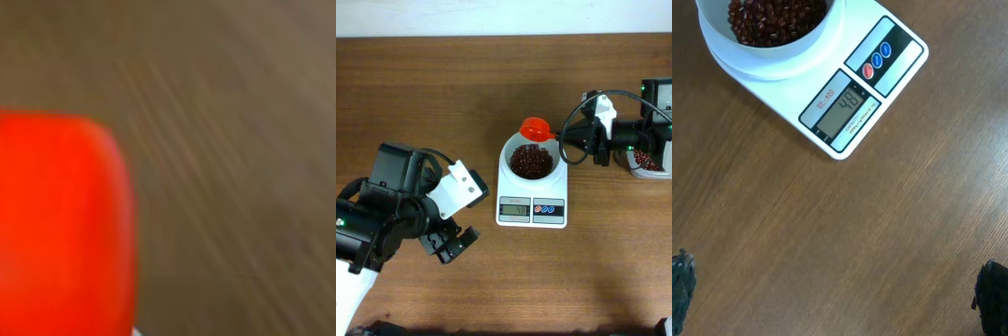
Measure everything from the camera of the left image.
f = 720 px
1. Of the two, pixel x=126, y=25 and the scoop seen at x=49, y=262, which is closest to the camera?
The scoop seen at x=49, y=262.
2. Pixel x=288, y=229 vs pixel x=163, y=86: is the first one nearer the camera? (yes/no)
Yes.
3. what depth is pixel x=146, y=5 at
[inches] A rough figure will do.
Roughly 20 in.
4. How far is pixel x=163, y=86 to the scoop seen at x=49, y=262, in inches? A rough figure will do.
Roughly 14 in.
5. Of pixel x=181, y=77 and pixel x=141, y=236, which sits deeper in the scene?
Pixel x=181, y=77.
